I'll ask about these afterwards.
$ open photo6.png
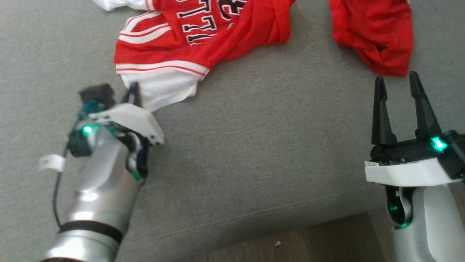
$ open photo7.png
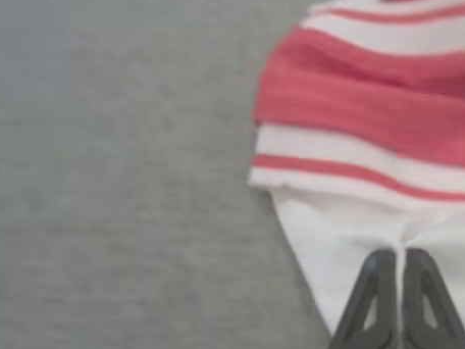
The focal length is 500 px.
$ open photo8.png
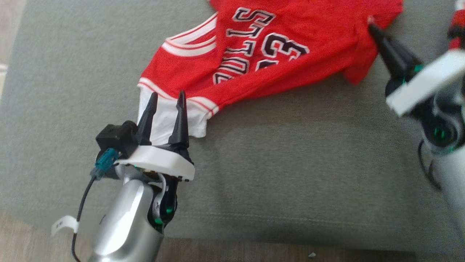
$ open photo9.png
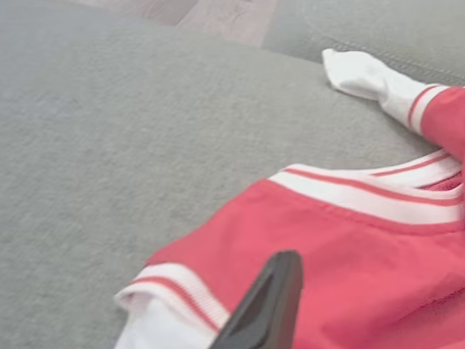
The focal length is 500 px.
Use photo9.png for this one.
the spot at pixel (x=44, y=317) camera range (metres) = 0.187
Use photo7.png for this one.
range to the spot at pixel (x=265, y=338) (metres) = 0.110
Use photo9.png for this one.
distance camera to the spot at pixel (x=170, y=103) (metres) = 0.307
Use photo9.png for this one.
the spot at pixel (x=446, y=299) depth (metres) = 0.178
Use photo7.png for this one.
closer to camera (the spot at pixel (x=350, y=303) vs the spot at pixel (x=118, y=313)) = spot at pixel (x=350, y=303)
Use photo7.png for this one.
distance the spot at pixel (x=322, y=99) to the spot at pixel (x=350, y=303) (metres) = 0.067
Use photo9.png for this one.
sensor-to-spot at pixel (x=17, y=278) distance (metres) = 0.200
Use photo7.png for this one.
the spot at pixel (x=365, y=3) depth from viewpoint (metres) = 0.163
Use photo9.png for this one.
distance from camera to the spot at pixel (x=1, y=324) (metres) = 0.186
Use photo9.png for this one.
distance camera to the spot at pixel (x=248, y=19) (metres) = 1.368
